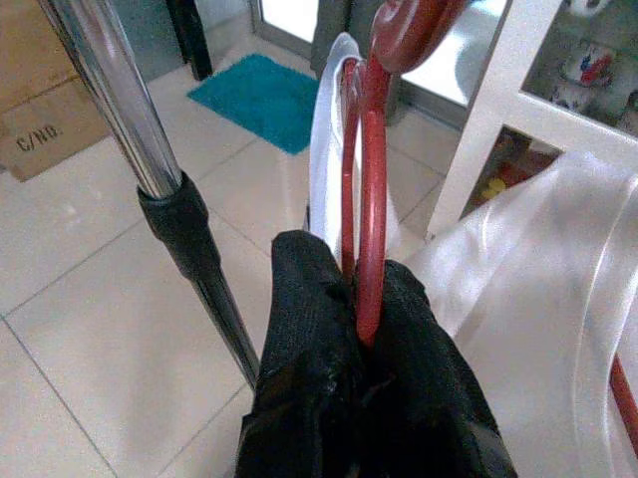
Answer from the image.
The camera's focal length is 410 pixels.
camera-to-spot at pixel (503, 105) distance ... 0.674 meters
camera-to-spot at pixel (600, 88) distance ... 0.623 meters
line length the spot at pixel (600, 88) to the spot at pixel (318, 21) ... 0.720 meters
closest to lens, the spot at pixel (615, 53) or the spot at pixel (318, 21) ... the spot at pixel (615, 53)
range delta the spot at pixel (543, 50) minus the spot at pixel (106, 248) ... -0.426 meters
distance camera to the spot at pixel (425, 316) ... 0.067 meters
